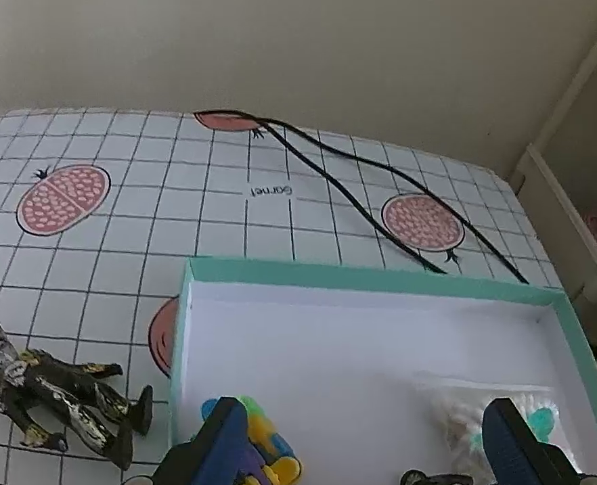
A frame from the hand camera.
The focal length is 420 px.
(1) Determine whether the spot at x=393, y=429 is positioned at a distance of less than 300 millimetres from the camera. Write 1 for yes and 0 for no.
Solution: 1
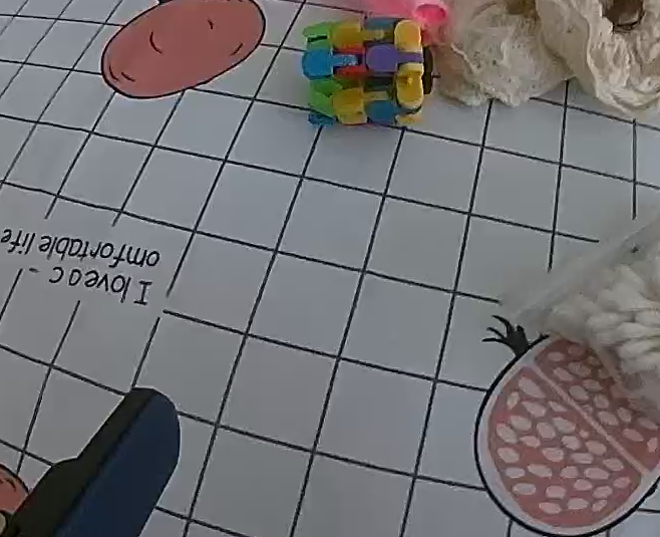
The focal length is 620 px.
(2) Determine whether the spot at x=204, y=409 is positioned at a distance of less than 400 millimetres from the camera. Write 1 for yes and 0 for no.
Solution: 1
